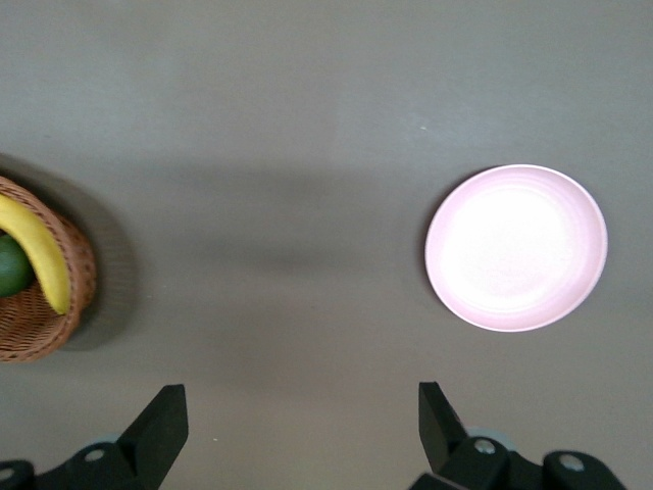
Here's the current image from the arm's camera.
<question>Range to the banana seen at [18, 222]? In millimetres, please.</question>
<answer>476</answer>
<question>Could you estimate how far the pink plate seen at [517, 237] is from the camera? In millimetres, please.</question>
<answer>464</answer>
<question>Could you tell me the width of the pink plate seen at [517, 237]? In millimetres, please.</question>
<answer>201</answer>
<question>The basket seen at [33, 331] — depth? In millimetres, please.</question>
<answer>546</answer>
